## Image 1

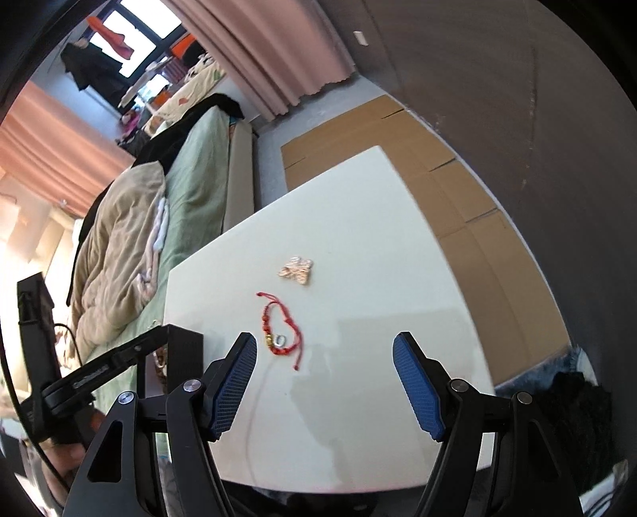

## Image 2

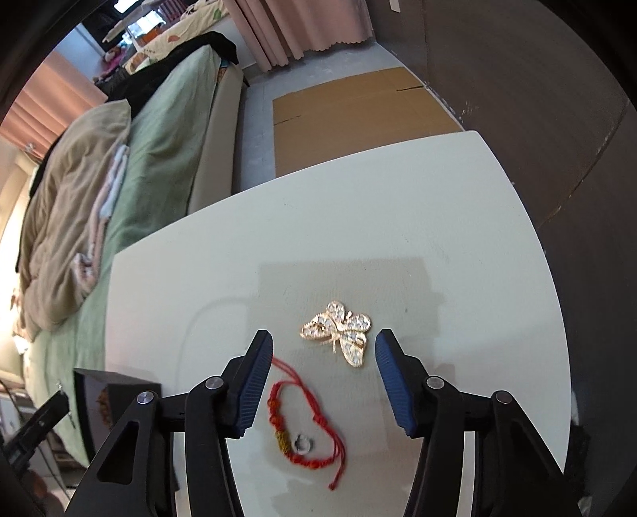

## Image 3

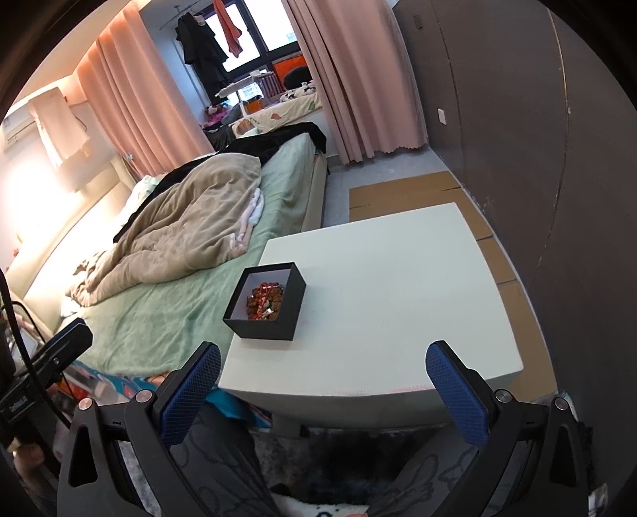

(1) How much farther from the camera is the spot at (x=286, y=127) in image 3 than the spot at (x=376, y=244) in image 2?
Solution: 1.138 m
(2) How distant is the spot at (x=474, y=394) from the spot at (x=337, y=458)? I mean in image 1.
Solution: 0.161 m
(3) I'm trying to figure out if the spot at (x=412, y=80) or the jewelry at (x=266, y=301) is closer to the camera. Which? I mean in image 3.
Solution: the jewelry at (x=266, y=301)
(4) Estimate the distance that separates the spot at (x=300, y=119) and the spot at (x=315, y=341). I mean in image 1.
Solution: 1.502 m
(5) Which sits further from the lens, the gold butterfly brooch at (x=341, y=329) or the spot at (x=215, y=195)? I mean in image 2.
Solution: the spot at (x=215, y=195)
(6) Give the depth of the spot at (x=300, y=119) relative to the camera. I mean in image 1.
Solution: 1.312 m
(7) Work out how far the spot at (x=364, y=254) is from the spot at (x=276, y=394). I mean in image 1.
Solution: 0.165 m
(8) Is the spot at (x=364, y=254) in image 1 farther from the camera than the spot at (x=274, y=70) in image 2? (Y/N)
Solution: N
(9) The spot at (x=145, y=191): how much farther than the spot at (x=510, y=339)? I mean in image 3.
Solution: 0.813 m
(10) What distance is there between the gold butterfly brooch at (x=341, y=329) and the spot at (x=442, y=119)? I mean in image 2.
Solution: 0.899 m
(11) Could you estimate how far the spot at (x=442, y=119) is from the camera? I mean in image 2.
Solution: 0.674 m
